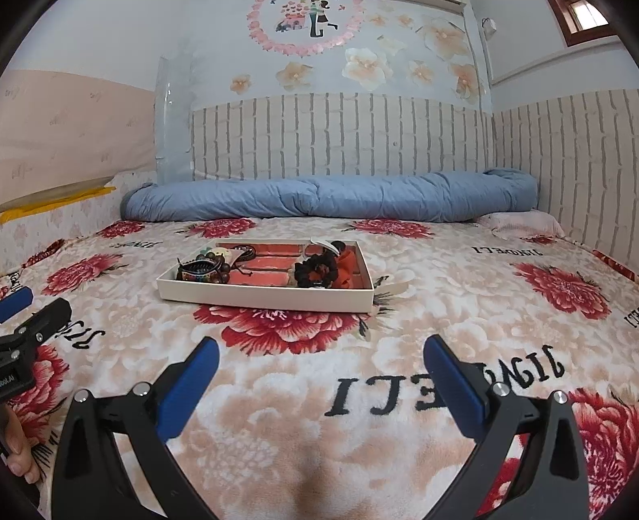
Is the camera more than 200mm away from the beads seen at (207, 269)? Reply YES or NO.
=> YES
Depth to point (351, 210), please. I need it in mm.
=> 903mm
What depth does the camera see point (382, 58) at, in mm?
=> 1029mm
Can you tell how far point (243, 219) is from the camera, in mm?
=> 896mm
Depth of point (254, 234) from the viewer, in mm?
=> 709mm
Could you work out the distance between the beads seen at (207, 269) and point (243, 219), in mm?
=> 561mm
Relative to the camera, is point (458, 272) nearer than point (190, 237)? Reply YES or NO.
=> YES
